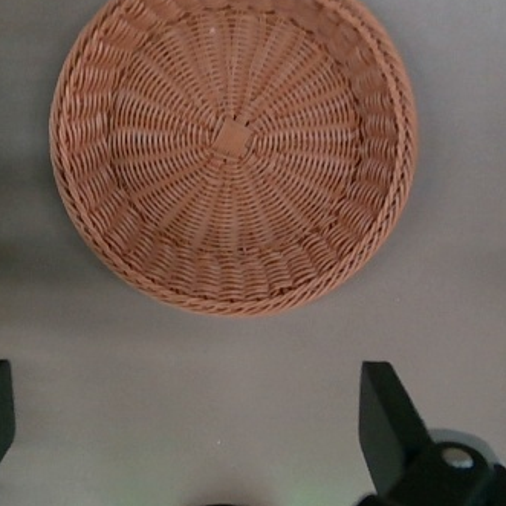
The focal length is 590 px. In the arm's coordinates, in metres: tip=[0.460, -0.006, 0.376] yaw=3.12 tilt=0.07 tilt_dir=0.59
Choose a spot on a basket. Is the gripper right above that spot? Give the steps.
Basket: at (231, 132)
Where the gripper would land: (243, 154)
Offset right in the image ≈ -0.010 m
Offset up in the image ≈ 0.020 m
Image right, in the arm's axes = (cos(yaw), sin(yaw)) = (cos(3.12), sin(3.12)) = (-1.000, 0.022)
Image up, in the arm's axes = (-sin(yaw), cos(yaw)) = (-0.022, -1.000)
Move = offset right * image right + offset up * image up = -0.010 * (-1.000, 0.022) + 0.020 * (-0.022, -1.000) = (0.010, -0.020) m
New position = tip + move = (0.460, -0.006) + (0.010, -0.020) = (0.470, -0.026) m
Length of the move = sqrt(0.010^2 + (-0.020)^2) = 0.022 m
Lined up (within 0.02 m)? 0.022 >= 0.02, so no
